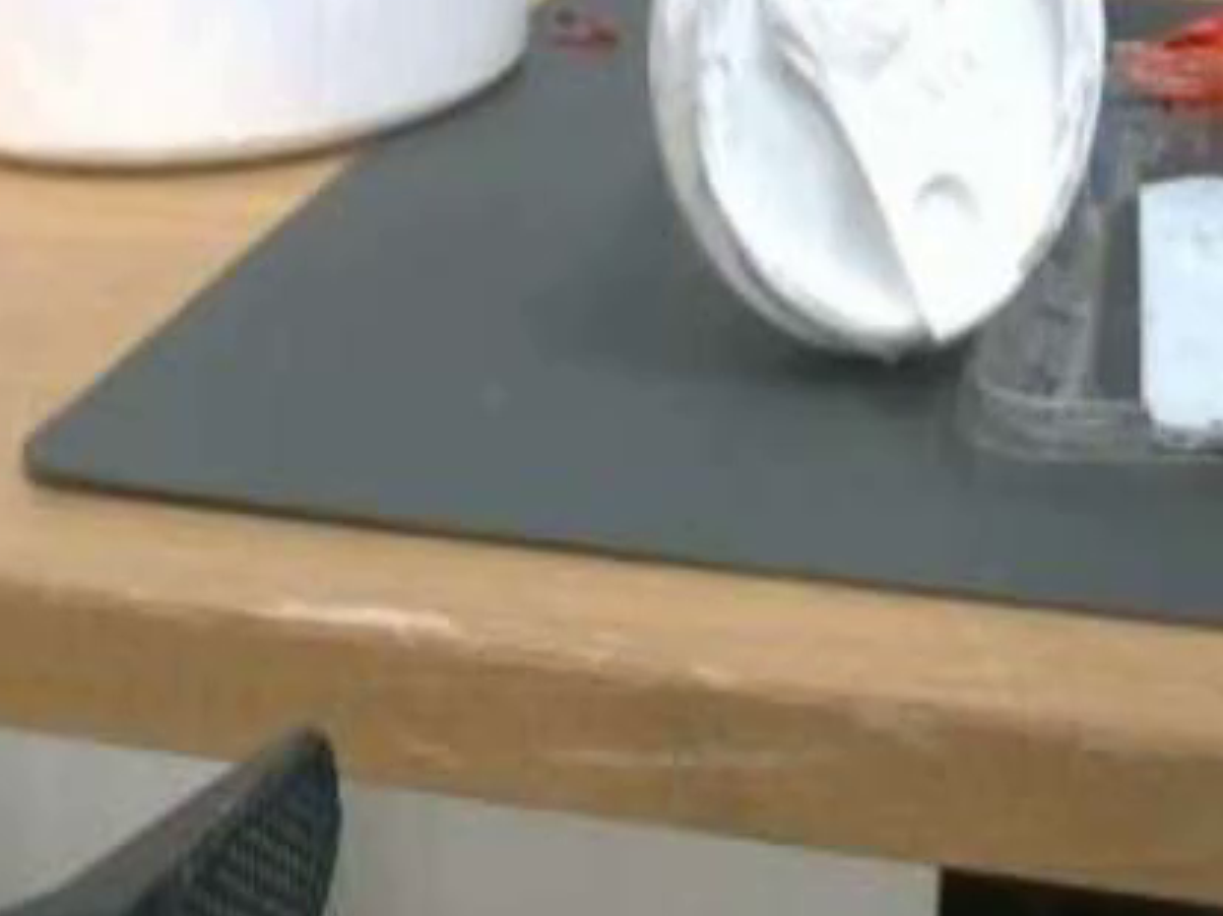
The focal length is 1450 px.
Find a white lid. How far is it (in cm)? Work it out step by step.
Location: (875, 57)
Edge pixels: (657, 6), (1100, 76)
Size in the image = √((1100 − 657)² + (76 − 6)²) = 448 px
Actual size ≈ 8.4 cm
Distance = focal length × actual size / size in the image = 1450 × 8.4 / 448 = 27.2 cm
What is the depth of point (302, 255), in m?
0.344
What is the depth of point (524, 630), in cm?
22.7
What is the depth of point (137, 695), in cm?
23.8
